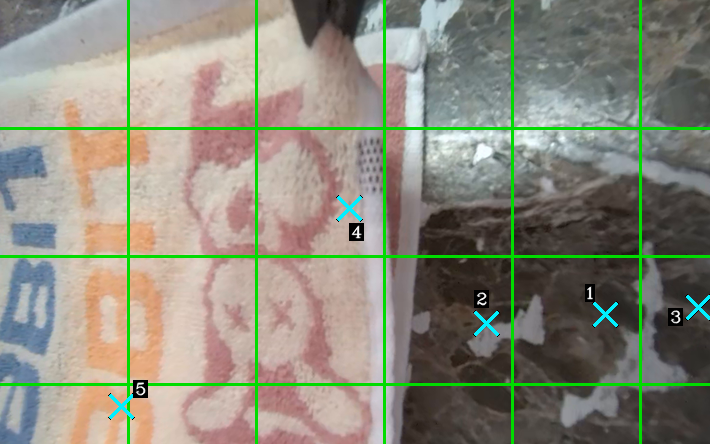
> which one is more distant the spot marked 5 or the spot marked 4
That's the spot marked 5.
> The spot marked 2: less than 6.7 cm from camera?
no
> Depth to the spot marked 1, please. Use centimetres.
Roughly 10 cm from the viewpoint.
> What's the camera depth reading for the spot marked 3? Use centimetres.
Around 10 cm.
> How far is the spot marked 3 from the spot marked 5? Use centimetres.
They're about 16 cm apart.
